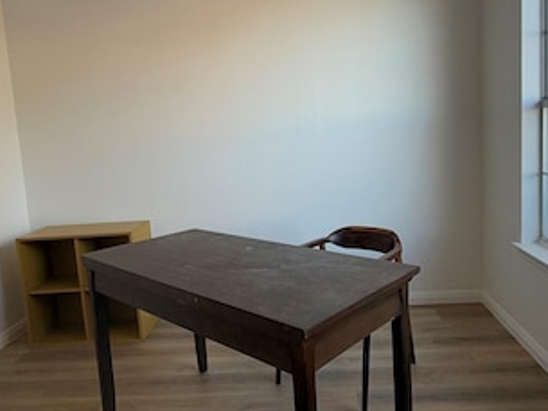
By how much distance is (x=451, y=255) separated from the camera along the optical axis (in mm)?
2950

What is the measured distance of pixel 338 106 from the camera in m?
2.83

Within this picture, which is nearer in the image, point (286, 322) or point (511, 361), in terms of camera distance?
point (286, 322)

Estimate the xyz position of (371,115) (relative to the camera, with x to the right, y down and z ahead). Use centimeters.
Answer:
(65, -60, 282)

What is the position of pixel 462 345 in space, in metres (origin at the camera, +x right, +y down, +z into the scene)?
(1.07, 0.77, 2.43)

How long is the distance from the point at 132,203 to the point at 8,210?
753 millimetres

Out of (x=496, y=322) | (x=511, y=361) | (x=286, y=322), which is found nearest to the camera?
(x=286, y=322)

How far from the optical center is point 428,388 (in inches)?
81.9

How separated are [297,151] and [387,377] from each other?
147cm

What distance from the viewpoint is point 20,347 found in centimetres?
288

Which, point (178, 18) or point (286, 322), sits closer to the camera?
point (286, 322)

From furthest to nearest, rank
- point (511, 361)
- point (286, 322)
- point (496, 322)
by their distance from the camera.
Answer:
1. point (496, 322)
2. point (511, 361)
3. point (286, 322)

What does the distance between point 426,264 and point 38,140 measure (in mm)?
2768

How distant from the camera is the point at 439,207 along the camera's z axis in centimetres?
289

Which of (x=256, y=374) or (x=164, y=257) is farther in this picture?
(x=256, y=374)

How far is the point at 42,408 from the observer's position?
7.29 ft

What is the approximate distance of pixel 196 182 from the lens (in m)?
3.02

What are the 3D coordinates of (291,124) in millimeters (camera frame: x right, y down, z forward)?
(137, -546, 2881)

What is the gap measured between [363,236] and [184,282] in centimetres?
116

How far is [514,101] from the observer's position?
230 centimetres

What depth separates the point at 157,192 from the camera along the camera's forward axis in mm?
3055

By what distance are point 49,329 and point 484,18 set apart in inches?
134

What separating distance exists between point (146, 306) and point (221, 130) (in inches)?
60.0
